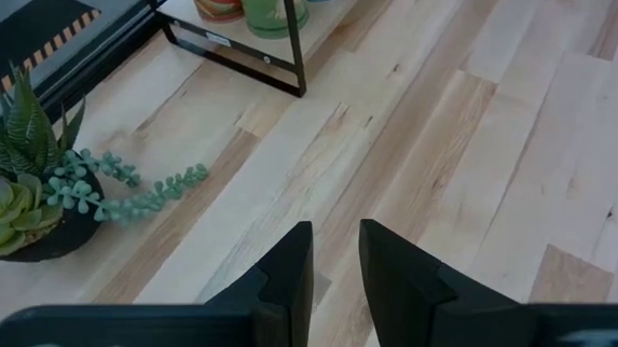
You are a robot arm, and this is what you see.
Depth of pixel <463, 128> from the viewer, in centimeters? 34.1 cm
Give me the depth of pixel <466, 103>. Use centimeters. 35.5 cm
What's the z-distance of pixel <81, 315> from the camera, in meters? 0.034 m
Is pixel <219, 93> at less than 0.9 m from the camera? yep
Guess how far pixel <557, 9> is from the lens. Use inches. 16.1 in
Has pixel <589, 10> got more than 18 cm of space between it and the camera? yep
